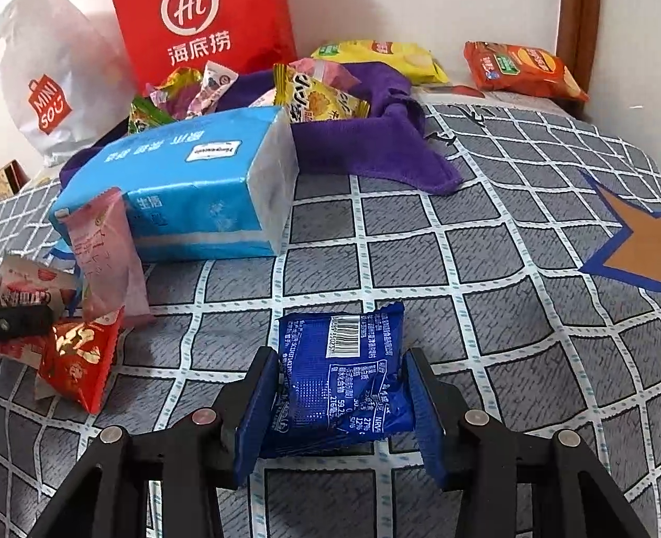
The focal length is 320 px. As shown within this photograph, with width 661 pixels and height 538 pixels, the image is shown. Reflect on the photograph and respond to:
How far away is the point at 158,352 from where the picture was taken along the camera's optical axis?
0.137 metres

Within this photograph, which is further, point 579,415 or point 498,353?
point 498,353

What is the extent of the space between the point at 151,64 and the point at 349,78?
293 mm

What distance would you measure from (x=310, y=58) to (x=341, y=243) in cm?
22.1

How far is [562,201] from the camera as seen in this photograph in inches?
6.95

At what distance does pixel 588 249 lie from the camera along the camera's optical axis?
0.145 m

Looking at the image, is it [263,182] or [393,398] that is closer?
[393,398]

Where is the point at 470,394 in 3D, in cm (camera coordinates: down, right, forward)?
(4.7, 5.3, 10.7)

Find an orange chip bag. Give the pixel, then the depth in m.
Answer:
[523, 68], 0.333 m

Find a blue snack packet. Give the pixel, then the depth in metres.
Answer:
(342, 370), 0.106 metres

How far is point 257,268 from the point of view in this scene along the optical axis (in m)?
0.164

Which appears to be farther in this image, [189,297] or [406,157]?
[406,157]

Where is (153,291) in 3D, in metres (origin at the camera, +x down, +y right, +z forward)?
(0.013, -0.100, 0.163)

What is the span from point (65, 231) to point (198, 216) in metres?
0.108

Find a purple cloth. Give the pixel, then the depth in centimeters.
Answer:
[376, 147], 19.8 centimeters

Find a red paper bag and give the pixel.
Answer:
[201, 6]

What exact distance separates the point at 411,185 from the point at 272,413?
0.159 meters

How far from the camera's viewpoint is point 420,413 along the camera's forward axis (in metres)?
0.083

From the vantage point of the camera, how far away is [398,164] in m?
0.199

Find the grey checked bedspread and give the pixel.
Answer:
(465, 252)

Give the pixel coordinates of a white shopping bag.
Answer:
[52, 74]

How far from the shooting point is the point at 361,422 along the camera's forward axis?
3.68 inches

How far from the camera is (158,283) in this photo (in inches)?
6.55
